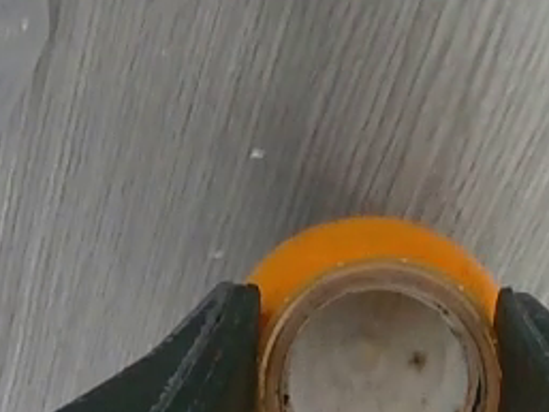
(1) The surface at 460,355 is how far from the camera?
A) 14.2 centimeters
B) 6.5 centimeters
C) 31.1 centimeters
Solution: A
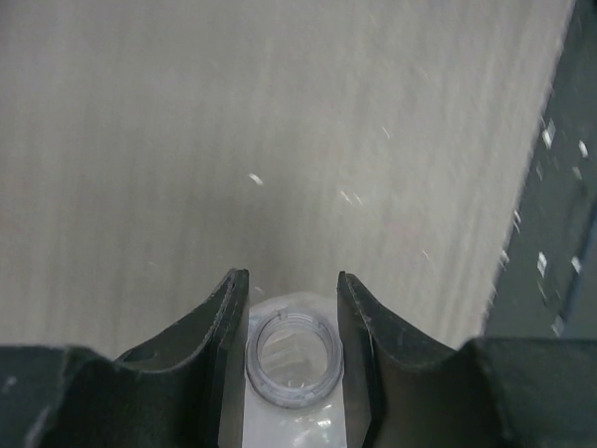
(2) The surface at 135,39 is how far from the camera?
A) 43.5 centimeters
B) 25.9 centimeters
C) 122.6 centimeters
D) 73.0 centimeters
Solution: B
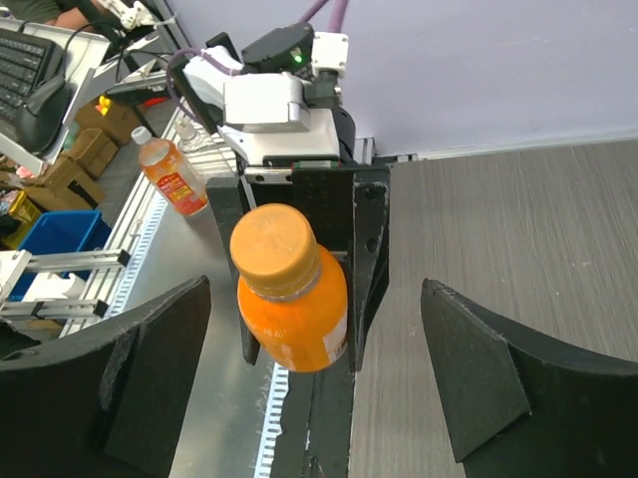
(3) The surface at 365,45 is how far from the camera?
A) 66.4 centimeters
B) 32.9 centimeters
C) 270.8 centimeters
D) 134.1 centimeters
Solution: A
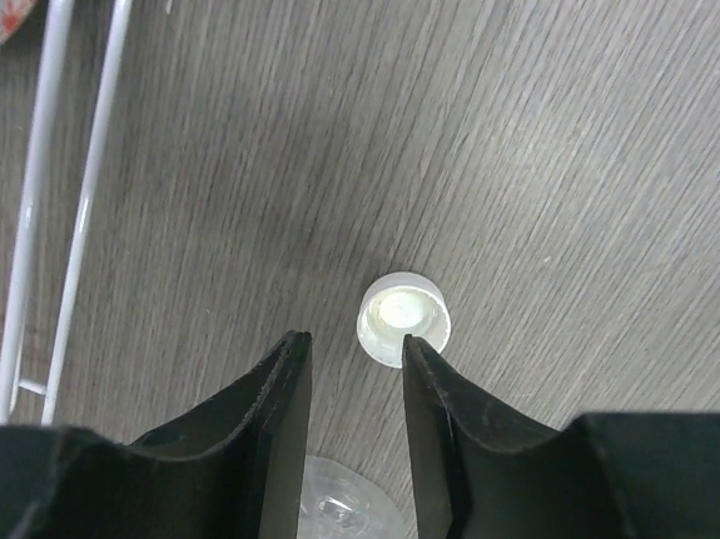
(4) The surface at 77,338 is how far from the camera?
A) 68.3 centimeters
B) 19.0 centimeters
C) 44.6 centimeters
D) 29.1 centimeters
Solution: B
